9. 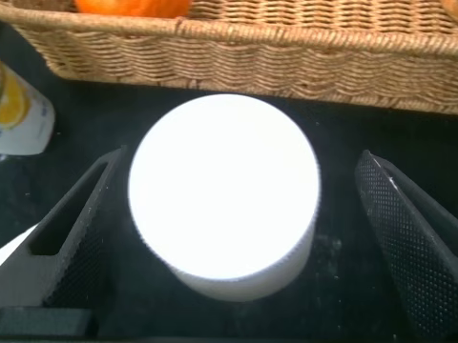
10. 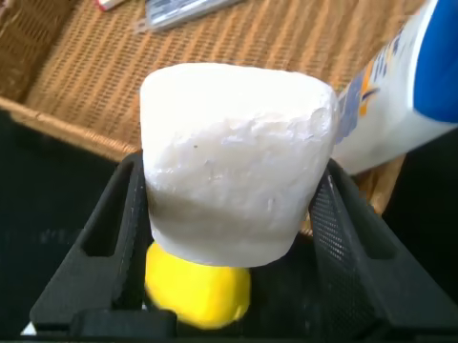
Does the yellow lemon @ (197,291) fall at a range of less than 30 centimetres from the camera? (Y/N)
Y.

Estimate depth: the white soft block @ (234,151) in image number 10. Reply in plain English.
Around 9.9 centimetres.

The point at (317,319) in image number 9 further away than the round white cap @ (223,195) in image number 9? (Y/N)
Y.

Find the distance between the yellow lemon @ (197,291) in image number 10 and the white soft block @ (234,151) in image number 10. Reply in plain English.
It's about 13.2 centimetres.

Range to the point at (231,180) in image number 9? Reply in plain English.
6.8 centimetres.

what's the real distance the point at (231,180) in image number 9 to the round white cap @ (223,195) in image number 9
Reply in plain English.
My estimate is 0.4 centimetres.

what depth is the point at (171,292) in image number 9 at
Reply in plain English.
I'd estimate 19.5 centimetres.

